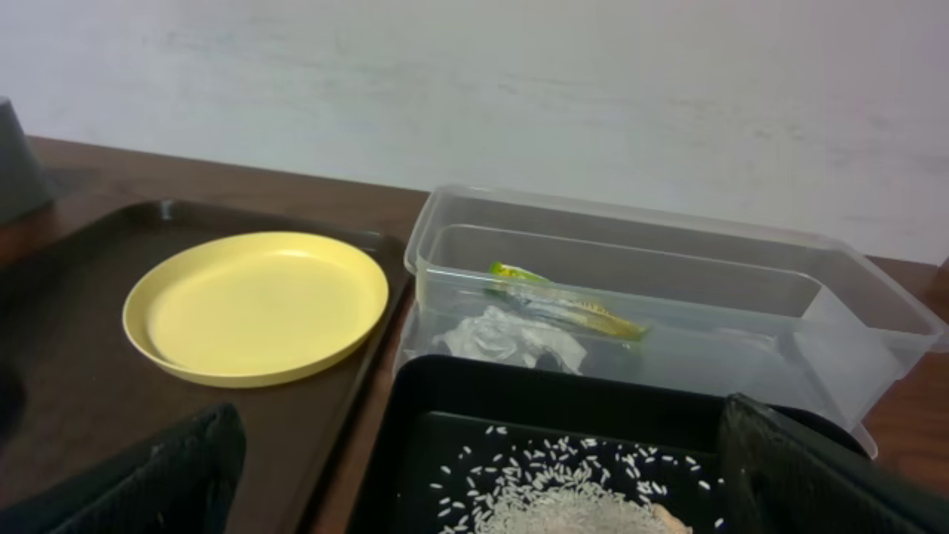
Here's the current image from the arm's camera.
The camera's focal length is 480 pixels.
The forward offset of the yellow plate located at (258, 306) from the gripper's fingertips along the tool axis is 25.7 cm.
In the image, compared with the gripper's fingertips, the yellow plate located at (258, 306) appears higher.
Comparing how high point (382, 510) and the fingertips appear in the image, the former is lower.
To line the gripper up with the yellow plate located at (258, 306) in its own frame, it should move 16.8 cm left and 11.5 cm down.
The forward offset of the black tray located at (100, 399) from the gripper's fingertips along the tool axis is 15.7 cm.
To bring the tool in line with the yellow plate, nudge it left.
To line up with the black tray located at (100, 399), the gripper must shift left.
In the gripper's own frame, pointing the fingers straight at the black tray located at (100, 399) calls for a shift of 22.7 cm left and 12.4 cm down.
